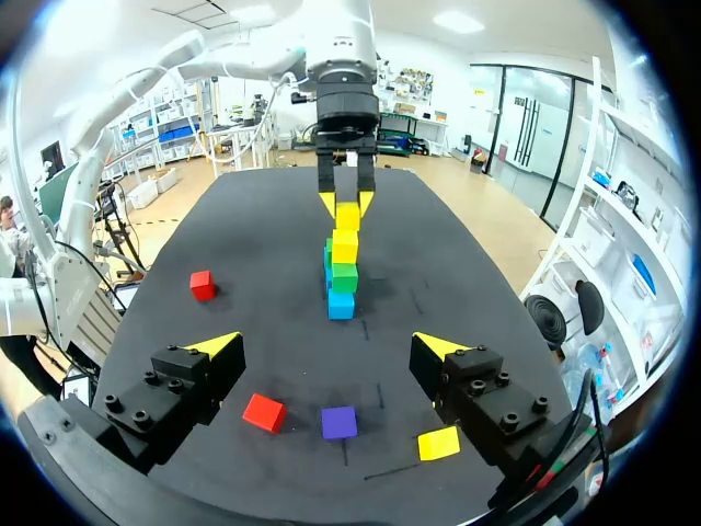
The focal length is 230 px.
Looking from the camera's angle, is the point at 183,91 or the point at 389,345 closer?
the point at 389,345

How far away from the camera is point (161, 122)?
2877mm

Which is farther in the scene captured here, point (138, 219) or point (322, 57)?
point (138, 219)

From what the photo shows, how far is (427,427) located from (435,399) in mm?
176

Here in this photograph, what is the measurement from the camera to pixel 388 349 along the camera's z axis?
260mm

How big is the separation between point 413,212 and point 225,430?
0.55 m

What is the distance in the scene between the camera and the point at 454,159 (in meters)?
3.90

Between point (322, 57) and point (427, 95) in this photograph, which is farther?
point (427, 95)

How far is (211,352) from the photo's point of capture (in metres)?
0.07

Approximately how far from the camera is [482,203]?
2.41 metres

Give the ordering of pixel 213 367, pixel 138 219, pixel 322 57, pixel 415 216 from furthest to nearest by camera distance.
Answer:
pixel 138 219 > pixel 415 216 > pixel 322 57 > pixel 213 367

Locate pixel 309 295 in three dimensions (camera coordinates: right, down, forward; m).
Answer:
(-0.038, 0.055, 0.323)

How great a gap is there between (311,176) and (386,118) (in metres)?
3.79

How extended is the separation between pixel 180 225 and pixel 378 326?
19.03 inches

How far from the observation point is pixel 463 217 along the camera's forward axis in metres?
2.09

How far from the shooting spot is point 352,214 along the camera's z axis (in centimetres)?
29.4

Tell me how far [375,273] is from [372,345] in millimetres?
129

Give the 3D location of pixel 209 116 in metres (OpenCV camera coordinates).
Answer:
(-2.344, -2.579, 3.240)

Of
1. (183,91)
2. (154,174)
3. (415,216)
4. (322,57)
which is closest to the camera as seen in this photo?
(322,57)

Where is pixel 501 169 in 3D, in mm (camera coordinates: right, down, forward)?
(2944, -1554, 3166)

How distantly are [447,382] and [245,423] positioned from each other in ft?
0.71

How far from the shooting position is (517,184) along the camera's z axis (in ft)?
9.29

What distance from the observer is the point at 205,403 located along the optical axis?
5.8 cm
